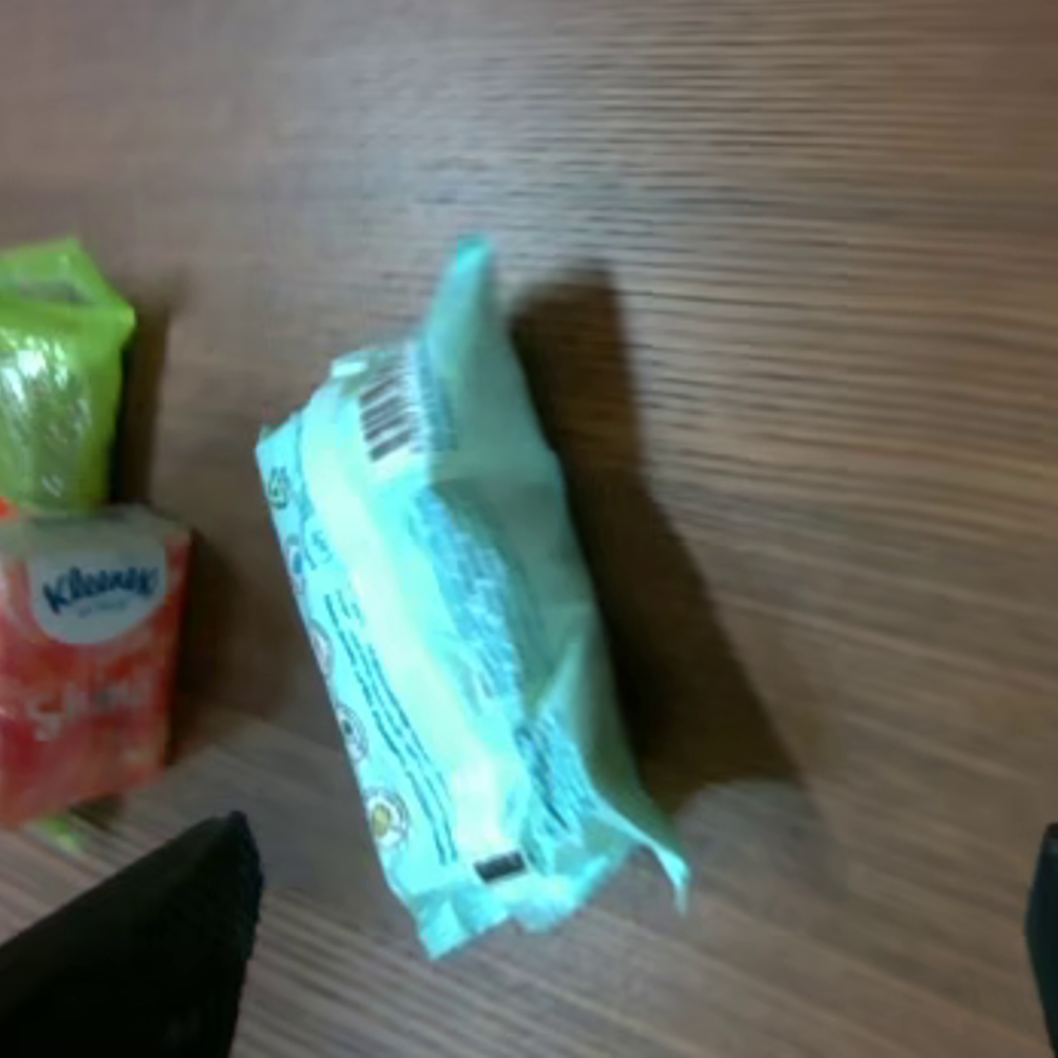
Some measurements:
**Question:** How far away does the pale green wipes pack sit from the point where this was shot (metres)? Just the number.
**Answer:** 0.178

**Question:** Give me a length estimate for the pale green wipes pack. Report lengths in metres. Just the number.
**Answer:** 0.115

